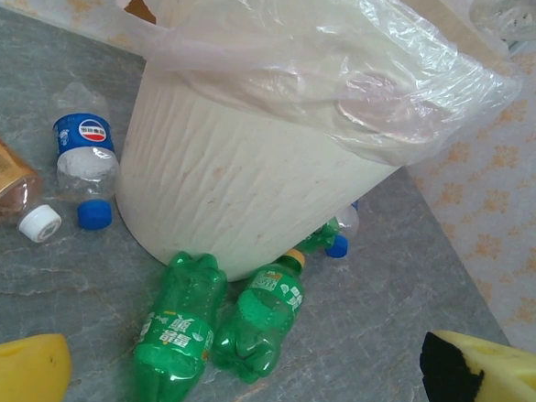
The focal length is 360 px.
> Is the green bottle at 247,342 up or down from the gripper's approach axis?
down
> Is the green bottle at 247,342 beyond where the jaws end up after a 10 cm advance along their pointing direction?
yes
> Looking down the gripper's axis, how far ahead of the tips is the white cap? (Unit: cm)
19.5 cm
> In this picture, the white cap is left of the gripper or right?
left
